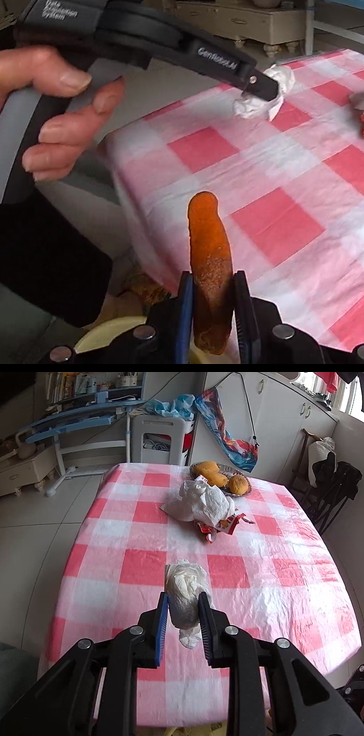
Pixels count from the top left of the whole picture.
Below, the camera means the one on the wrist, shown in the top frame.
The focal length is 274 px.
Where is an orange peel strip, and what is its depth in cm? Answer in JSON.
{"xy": [209, 257], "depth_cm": 11.3}
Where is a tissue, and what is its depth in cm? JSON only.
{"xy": [282, 79], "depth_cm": 19.8}
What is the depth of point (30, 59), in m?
0.089
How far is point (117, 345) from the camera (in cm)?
6.8
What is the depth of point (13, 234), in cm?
28.4
